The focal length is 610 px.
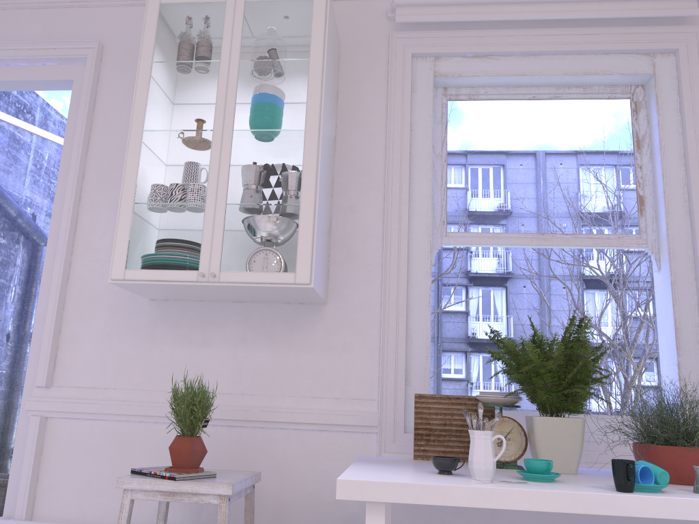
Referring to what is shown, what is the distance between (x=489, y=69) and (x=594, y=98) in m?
0.54

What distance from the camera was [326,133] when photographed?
259cm

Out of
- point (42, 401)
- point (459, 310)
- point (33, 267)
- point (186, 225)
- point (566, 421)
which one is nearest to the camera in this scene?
point (566, 421)

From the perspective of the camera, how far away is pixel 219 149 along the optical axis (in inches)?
97.5

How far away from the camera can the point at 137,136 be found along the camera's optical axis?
2.53m

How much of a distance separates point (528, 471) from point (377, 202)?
140cm

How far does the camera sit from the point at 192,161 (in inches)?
97.5

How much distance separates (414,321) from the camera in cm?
267

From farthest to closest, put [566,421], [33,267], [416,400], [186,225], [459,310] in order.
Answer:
1. [459,310]
2. [33,267]
3. [186,225]
4. [416,400]
5. [566,421]

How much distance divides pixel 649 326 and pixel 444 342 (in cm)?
224

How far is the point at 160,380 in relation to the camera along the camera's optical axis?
2.68m

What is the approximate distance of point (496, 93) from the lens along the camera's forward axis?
9.80 feet

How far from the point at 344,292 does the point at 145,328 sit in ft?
3.01

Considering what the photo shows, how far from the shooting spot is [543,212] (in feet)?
9.32

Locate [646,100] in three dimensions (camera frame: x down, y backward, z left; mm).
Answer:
(-774, -2903, -1426)

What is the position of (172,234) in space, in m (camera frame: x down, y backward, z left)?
(-0.11, -2.41, 0.71)

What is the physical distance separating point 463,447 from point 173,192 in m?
1.50

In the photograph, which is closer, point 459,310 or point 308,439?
point 308,439

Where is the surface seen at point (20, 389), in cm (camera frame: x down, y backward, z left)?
(77, -363, 197)

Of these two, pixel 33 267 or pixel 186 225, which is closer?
pixel 186 225

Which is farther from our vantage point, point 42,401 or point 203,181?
point 42,401

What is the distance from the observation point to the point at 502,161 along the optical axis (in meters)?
2.92

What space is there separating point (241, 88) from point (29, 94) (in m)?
2.64
